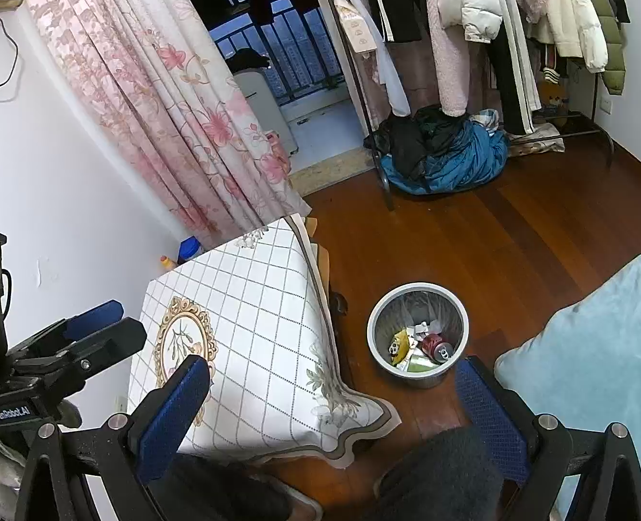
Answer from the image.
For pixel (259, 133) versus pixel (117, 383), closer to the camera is pixel (117, 383).
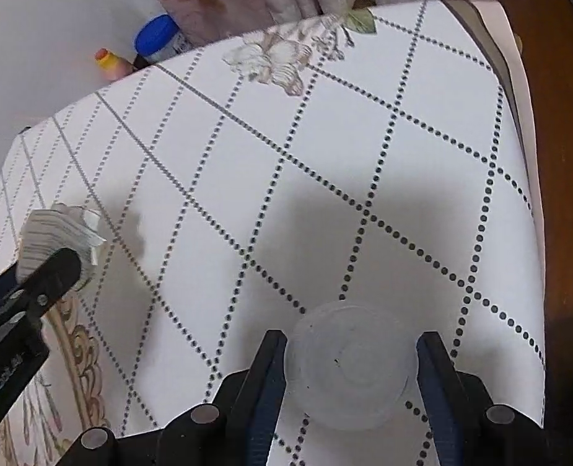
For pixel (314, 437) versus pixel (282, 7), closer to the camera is pixel (314, 437).
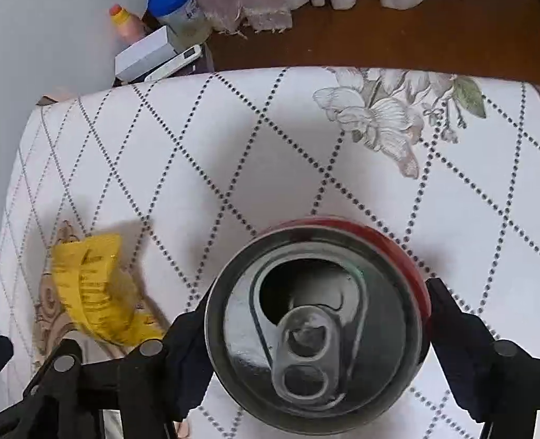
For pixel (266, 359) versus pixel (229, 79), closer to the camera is pixel (266, 359).
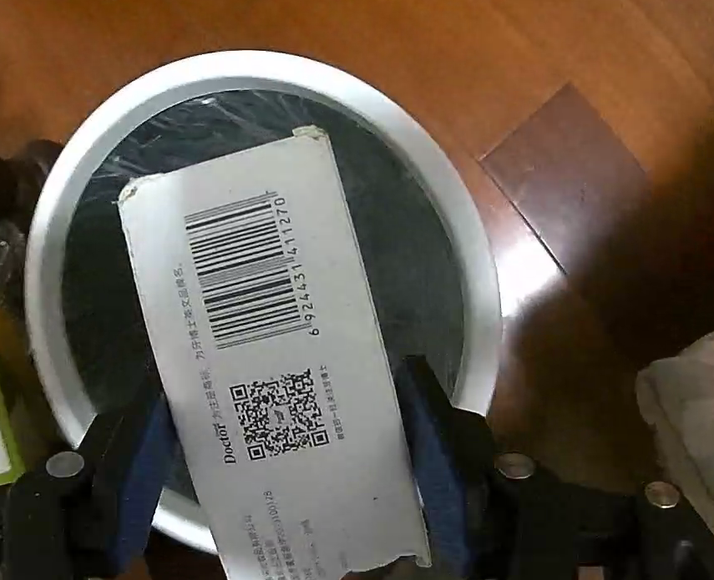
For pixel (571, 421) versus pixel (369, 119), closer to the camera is pixel (369, 119).
